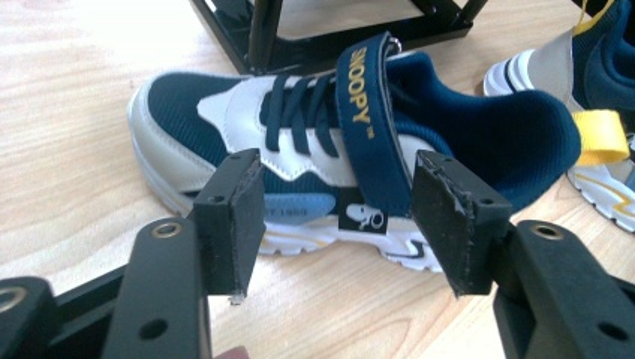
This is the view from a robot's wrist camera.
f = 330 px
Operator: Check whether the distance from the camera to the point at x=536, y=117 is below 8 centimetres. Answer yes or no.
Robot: No.
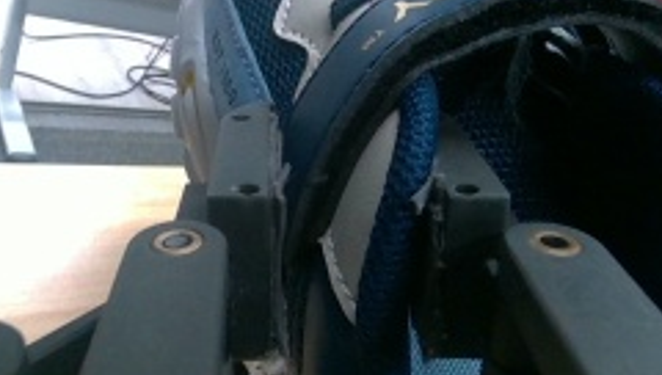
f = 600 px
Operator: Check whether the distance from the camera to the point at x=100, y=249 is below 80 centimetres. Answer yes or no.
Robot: Yes.
